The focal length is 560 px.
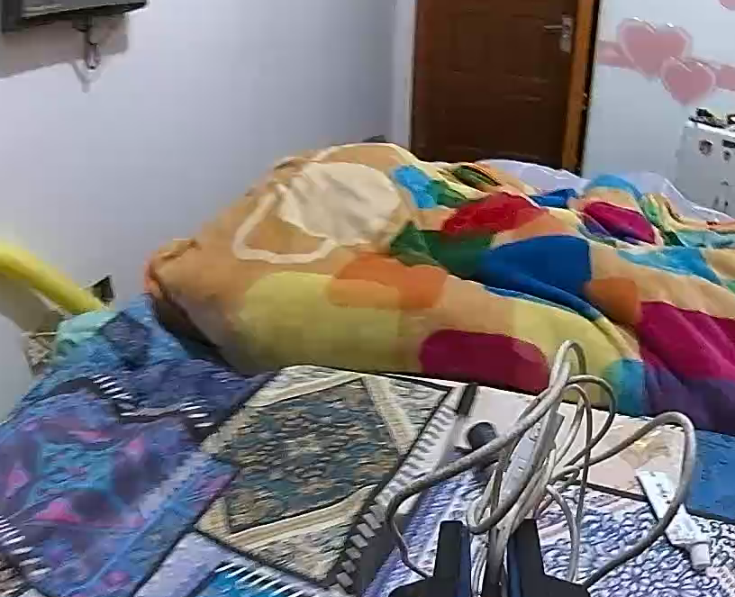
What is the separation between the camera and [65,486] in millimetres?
380

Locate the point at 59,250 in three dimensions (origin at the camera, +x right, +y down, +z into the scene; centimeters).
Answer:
(-75.3, -14.5, 119.6)

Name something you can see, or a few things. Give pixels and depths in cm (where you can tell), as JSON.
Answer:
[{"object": "patchwork bedspread", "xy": [148, 449], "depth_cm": 42.6}, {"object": "tangled white cable", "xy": [570, 440]}, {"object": "small white tube", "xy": [697, 538], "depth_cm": 30.7}]

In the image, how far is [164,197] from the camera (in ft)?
4.996

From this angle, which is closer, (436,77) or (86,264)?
(86,264)

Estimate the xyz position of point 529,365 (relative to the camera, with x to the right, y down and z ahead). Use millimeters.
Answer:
(161, 66, 535)

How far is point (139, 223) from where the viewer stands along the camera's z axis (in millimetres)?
1446

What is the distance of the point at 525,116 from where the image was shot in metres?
2.641

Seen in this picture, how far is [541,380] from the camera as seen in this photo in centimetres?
53.1

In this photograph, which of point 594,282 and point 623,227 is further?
point 623,227

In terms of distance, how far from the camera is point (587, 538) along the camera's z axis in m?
0.337

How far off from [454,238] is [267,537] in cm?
50.2

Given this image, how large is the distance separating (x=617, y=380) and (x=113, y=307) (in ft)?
4.243

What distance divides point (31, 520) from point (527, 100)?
2749 mm

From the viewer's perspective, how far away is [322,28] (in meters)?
2.094

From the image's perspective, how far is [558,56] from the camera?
2.453 m

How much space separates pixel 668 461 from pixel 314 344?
0.381 meters

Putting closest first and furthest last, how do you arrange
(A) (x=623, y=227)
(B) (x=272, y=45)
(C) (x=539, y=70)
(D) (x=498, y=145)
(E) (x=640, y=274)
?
(E) (x=640, y=274) → (A) (x=623, y=227) → (B) (x=272, y=45) → (C) (x=539, y=70) → (D) (x=498, y=145)
